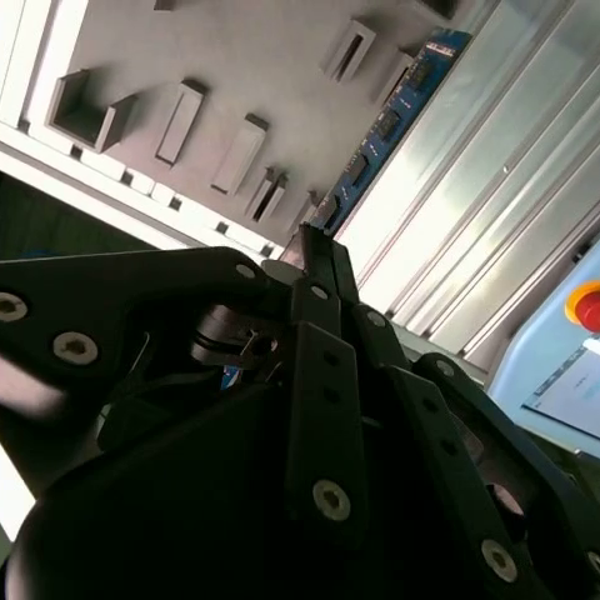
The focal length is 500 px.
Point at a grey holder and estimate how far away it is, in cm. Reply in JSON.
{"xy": [96, 128], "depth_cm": 33.1}
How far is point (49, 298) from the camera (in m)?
0.080
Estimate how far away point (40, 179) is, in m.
0.370
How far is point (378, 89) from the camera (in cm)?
32.5
